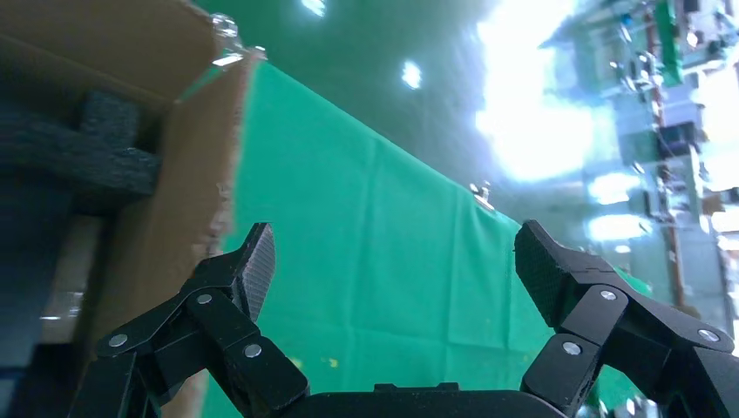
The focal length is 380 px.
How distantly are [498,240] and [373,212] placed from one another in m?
0.42

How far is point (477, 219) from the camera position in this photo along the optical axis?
2.760 feet

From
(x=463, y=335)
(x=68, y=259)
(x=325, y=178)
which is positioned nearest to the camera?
(x=68, y=259)

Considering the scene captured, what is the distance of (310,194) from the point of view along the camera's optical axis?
53.5cm

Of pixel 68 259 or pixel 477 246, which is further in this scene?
pixel 477 246

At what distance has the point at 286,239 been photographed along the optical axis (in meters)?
0.51

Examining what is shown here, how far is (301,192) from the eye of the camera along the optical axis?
1.721 ft

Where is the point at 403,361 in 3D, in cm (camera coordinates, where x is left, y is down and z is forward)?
(-5.8, 26.2, 66.7)

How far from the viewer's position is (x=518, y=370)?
0.98 m

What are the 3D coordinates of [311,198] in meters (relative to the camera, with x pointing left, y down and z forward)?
(0.083, -0.022, 0.535)

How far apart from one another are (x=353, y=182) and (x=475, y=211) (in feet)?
1.17

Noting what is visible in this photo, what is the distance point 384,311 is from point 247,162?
13.07 inches

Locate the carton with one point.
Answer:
[156, 217]

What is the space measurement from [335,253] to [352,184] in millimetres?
110

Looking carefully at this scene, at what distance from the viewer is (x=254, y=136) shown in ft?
1.56

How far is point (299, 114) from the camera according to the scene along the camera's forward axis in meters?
0.52

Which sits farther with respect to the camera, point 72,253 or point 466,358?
point 466,358

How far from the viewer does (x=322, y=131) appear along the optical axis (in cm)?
55.1
